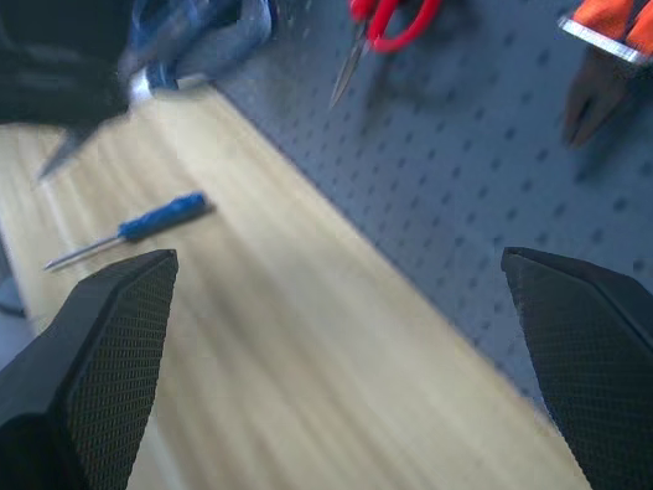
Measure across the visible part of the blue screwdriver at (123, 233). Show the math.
True size ≈ 14.5 cm
Edge pixels: (46, 265), (206, 200)
Size in pixels = √((206 - 46)² + (265 - 200)²) = 173 px
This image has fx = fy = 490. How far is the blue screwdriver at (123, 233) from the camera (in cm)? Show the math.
Distance from the camera = focal length · true size / size in pixels = 490 · 14.5 / 173 = 41.1 cm
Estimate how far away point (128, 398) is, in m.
0.074
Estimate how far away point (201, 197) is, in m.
0.443
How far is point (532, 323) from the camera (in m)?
0.092
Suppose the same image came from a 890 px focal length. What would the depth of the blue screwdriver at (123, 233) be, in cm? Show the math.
Distance from the camera = focal length · true size / size in pixels = 890 · 14.5 / 173 = 74.6 cm
